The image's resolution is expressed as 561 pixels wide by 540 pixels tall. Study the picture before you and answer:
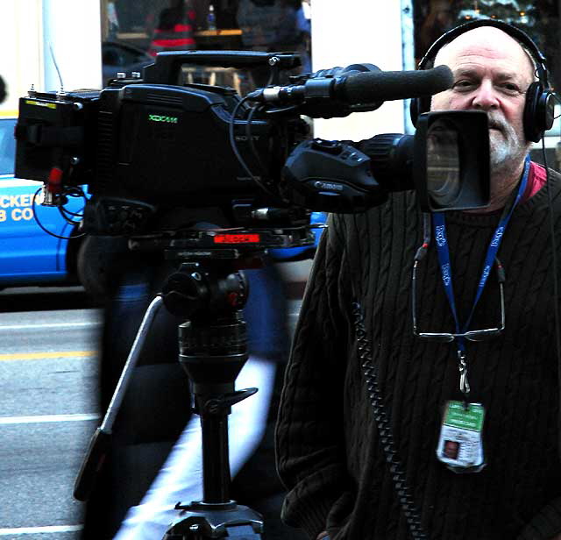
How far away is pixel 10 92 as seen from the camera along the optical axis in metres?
26.9

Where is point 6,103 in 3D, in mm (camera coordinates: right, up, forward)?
(-2913, 1776, 26834)

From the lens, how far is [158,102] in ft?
16.2

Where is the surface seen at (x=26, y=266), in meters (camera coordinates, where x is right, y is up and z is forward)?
(-2.03, 0.02, 20.16)

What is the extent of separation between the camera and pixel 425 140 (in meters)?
4.02

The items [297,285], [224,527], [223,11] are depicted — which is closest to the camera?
[224,527]

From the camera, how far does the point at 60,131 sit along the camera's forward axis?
517cm

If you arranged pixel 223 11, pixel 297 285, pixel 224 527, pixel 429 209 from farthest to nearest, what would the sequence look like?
1. pixel 223 11
2. pixel 297 285
3. pixel 224 527
4. pixel 429 209

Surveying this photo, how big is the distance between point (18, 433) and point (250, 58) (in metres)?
8.09

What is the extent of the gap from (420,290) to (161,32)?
884 inches

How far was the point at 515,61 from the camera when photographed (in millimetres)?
4728

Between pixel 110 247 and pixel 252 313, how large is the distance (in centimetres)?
53

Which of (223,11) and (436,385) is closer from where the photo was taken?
(436,385)

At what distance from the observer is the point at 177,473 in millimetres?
6389

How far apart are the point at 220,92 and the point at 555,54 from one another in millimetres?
20068

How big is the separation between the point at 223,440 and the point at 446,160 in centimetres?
99

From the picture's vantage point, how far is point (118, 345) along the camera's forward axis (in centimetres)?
665

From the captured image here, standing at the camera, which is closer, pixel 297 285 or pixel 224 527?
pixel 224 527

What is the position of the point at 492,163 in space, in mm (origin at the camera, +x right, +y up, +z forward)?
(374, 188, 4456)

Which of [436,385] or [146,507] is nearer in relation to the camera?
[436,385]

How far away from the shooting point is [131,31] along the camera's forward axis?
26.9m

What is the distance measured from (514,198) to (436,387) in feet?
1.21

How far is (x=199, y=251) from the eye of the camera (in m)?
4.86
